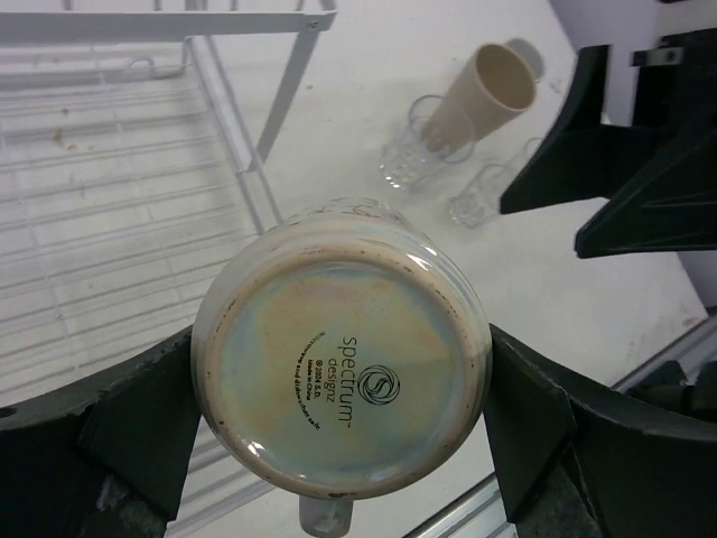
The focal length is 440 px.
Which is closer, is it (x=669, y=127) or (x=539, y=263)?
(x=669, y=127)

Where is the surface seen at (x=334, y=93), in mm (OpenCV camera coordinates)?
(-39, -222, 541)

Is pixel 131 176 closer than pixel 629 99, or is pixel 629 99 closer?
pixel 131 176

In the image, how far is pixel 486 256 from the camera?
565mm

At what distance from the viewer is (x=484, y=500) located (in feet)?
1.514

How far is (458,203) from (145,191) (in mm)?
359

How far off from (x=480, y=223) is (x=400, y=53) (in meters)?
0.264

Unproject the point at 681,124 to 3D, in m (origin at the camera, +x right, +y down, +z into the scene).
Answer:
(0.169, -0.079, 0.231)

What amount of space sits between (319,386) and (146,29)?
215 mm

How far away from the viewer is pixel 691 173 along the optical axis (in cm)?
21.0

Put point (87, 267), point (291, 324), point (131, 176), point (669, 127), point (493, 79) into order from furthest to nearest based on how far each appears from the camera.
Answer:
point (493, 79)
point (131, 176)
point (87, 267)
point (669, 127)
point (291, 324)

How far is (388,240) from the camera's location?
0.372 ft

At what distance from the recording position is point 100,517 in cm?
8.3

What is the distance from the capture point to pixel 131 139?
1.401ft

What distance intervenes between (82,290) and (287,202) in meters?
0.211

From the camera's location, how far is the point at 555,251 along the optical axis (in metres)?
0.617

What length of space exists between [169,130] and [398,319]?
0.422 meters

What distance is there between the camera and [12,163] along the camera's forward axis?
380mm

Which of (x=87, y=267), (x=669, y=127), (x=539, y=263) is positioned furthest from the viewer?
(x=539, y=263)

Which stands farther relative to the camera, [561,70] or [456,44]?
[561,70]

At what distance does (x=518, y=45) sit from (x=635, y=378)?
483 millimetres

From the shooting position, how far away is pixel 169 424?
0.109 meters

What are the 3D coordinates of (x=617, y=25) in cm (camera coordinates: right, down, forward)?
(43.8, -42.9, 75.0)
